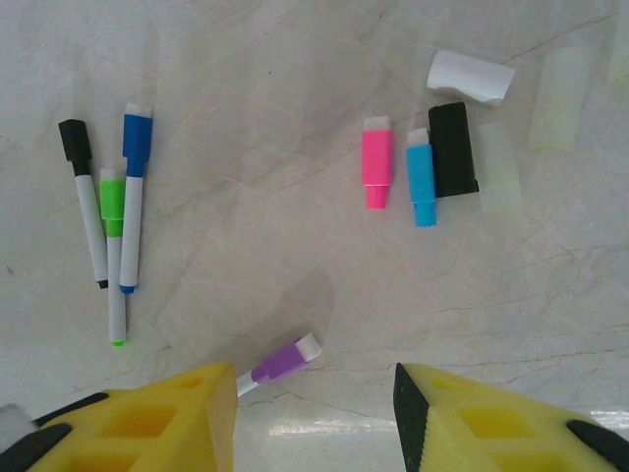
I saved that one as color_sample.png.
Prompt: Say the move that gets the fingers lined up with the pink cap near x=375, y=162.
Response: 2.7 centimetres to the right / 2.6 centimetres up

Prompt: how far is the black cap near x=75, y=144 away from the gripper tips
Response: 22.8 centimetres

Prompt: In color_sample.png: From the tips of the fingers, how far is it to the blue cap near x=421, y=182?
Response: 10.3 centimetres

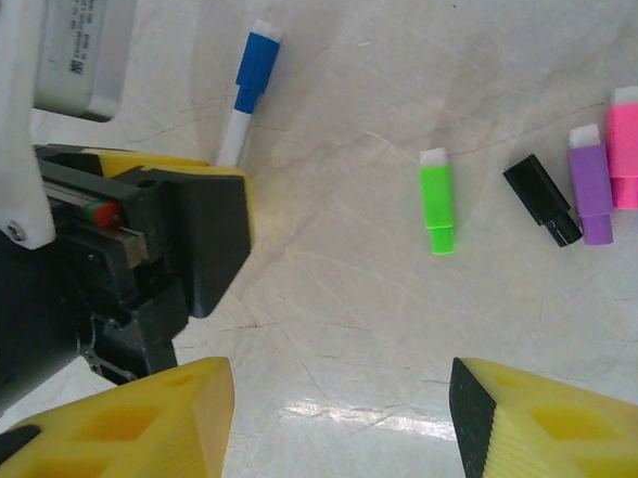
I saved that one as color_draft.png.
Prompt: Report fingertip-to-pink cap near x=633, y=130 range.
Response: 12.6 centimetres

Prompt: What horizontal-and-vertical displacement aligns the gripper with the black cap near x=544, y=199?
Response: 7.3 centimetres to the right / 1.1 centimetres up

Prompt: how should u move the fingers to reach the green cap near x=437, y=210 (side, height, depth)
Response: 3.8 centimetres to the right / 0.2 centimetres up / 8.3 centimetres forward

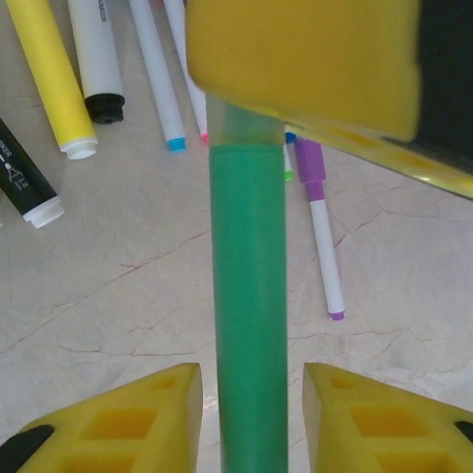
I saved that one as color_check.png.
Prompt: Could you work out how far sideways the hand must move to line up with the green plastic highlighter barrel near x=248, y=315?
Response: 0.1 centimetres to the left

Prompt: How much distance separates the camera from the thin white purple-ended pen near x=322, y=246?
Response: 22.9 centimetres

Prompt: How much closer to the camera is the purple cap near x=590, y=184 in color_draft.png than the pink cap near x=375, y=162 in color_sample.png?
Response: 2.7 centimetres

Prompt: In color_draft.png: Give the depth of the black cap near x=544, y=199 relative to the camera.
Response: 15.3 centimetres

